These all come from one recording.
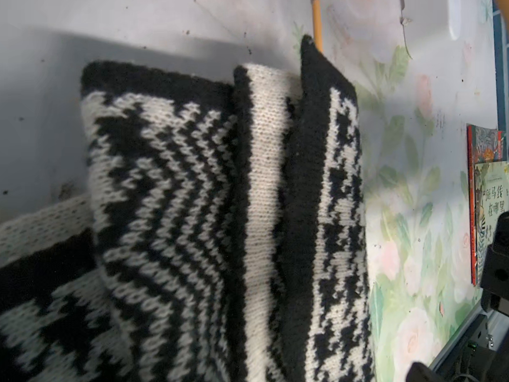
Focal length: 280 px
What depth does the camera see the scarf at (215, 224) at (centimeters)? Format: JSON {"value_cm": 10.6}
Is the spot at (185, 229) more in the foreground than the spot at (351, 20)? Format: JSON {"value": true}
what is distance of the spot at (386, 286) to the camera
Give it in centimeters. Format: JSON {"value_cm": 25.9}
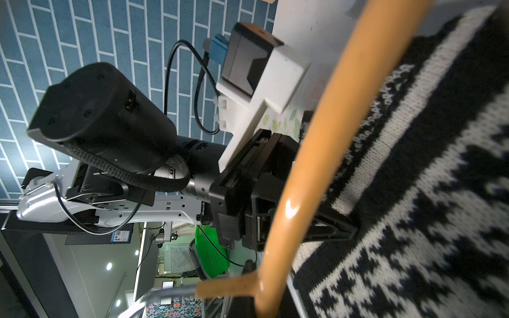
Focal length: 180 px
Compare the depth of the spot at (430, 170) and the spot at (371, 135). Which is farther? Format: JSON {"value": "spot at (371, 135)"}
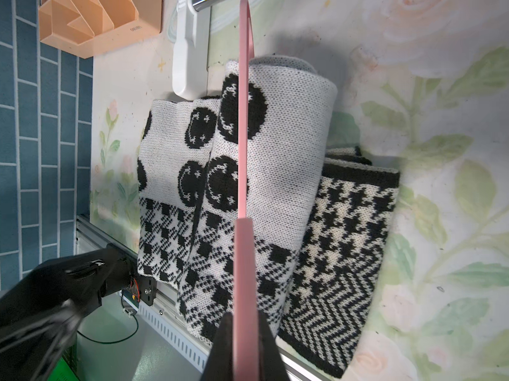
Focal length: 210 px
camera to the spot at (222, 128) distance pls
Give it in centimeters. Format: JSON {"value_cm": 21.6}
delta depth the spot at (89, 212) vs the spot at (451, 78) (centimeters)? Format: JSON {"value_cm": 42.4}
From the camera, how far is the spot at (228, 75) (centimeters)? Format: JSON {"value_cm": 20.8}
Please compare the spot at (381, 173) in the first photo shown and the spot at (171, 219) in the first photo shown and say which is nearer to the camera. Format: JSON {"value": "spot at (171, 219) in the first photo shown"}
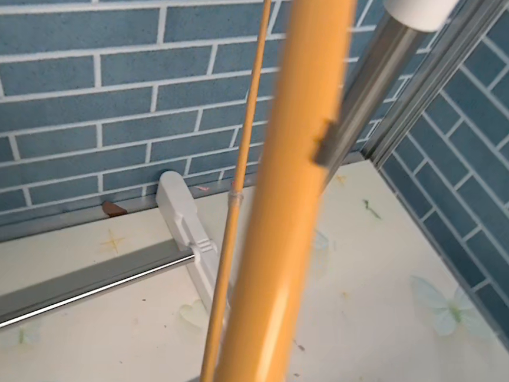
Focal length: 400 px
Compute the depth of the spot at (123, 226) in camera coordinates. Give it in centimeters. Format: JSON {"value_cm": 48.8}
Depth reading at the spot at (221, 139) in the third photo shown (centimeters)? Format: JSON {"value_cm": 21.9}
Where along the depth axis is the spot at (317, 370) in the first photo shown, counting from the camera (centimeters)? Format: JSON {"value_cm": 11.9}
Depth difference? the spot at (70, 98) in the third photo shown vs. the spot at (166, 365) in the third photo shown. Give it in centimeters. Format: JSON {"value_cm": 13.5}
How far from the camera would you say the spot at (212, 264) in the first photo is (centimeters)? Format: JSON {"value_cm": 10.4}
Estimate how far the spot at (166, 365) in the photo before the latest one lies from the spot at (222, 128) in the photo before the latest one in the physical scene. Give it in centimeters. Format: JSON {"value_cm": 47.2}
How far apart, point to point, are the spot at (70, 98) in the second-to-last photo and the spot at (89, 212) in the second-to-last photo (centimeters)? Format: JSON {"value_cm": 31.1}
